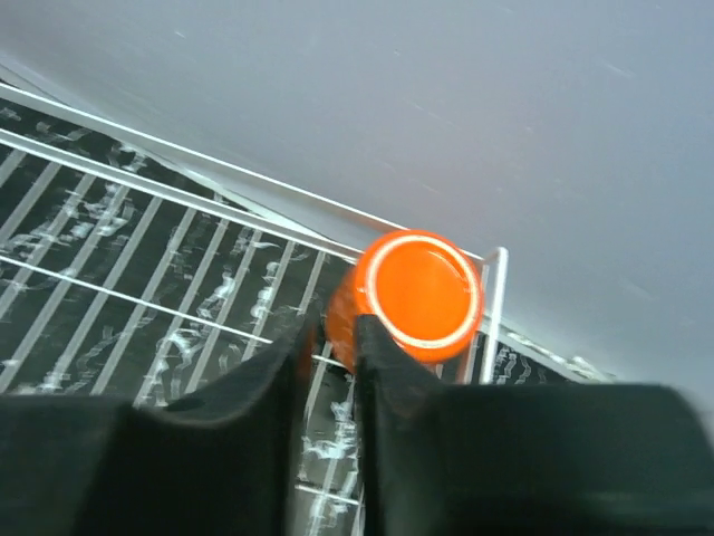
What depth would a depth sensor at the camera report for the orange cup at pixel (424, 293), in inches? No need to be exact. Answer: 10
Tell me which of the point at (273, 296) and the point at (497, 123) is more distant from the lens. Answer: point at (273, 296)
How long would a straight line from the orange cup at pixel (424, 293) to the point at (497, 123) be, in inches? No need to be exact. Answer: 4
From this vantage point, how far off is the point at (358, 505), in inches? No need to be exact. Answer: 13
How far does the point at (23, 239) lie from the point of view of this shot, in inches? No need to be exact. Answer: 13
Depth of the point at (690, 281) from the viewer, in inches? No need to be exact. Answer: 12
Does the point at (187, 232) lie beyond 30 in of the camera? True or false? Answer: false
